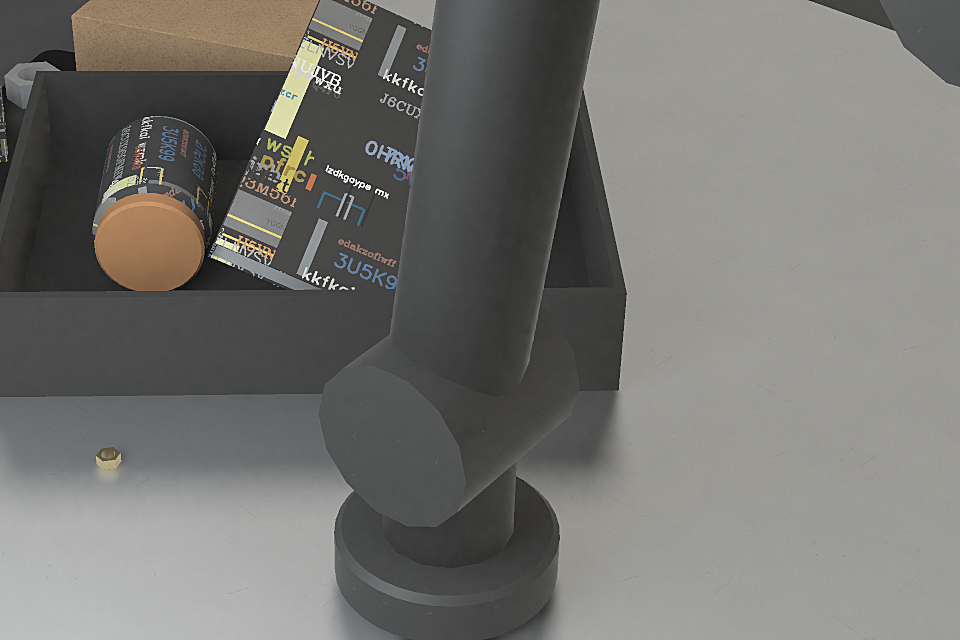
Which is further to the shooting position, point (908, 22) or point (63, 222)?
point (63, 222)

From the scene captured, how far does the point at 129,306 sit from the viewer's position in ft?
4.035

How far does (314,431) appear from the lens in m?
1.244

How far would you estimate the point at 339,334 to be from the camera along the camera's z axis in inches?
49.24

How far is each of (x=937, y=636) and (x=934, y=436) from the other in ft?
0.607

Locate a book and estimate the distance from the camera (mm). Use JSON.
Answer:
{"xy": [333, 157], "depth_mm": 1323}

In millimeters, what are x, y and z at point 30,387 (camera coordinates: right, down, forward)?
(-283, 42, 1260)

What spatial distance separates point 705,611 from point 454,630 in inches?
5.70

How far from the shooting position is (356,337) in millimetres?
1253

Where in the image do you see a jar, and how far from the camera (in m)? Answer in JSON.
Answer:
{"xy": [155, 204], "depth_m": 1.313}

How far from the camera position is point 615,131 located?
157.3 cm

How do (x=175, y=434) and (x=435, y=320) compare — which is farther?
(x=175, y=434)

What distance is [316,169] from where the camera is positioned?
51.84 inches

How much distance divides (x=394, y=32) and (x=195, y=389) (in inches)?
11.36

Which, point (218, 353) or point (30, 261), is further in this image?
point (30, 261)

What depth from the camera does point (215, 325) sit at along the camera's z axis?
1.241m

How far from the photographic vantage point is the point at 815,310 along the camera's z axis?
1372mm

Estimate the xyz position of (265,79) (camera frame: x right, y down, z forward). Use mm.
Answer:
(-158, -177, 1474)

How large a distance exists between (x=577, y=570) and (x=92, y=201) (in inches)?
20.24
